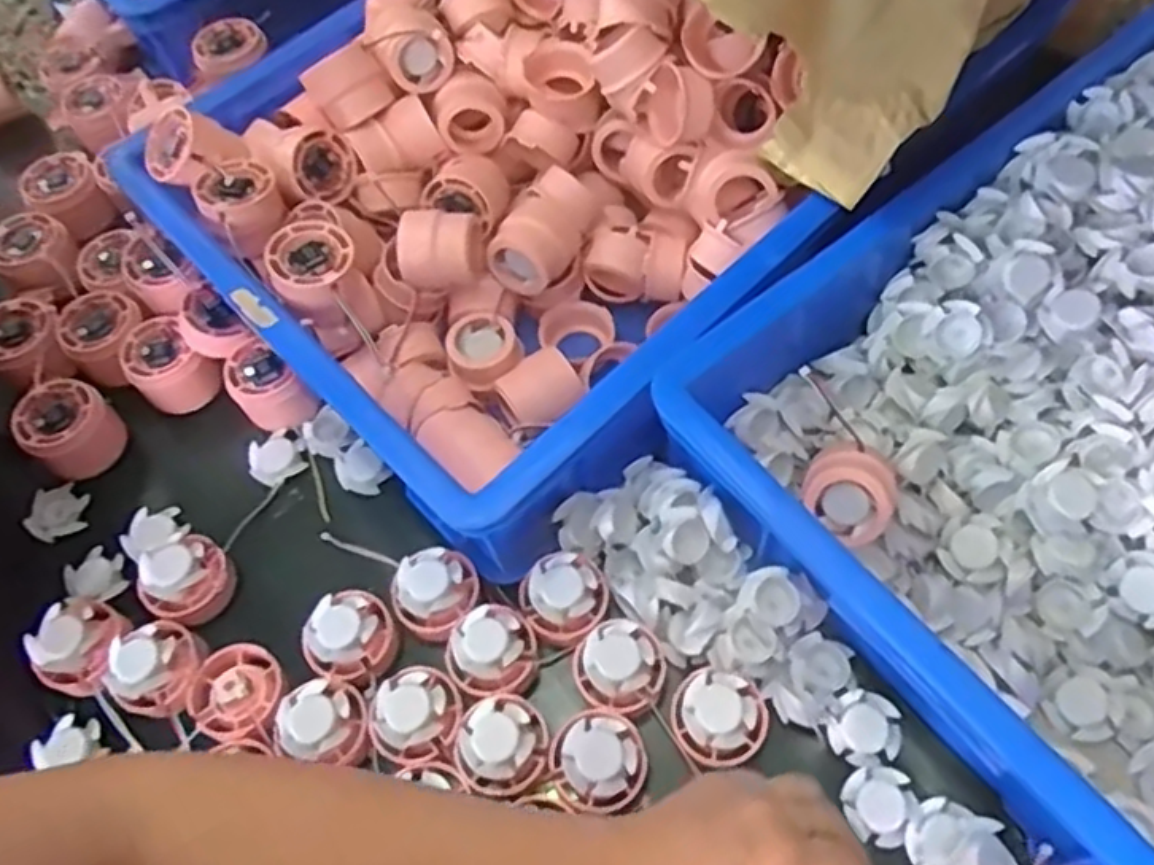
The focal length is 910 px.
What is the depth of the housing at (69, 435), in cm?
64.2
